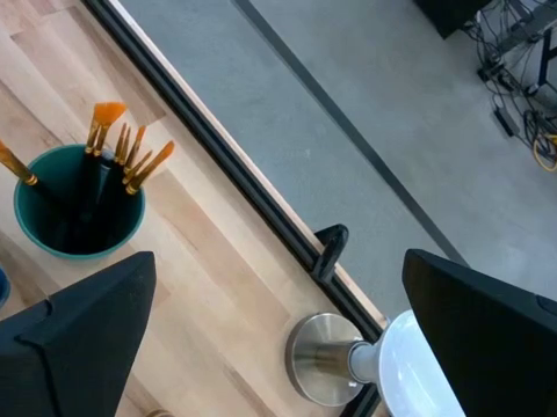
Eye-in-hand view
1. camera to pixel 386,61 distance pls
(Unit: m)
Around 2.104m
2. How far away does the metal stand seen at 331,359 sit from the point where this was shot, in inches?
Around 16.0in
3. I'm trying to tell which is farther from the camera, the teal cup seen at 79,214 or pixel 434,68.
Pixel 434,68
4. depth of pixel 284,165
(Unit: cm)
Around 157.8cm
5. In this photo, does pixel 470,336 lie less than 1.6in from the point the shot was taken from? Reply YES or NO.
NO
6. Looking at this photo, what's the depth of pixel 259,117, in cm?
Around 159.3cm
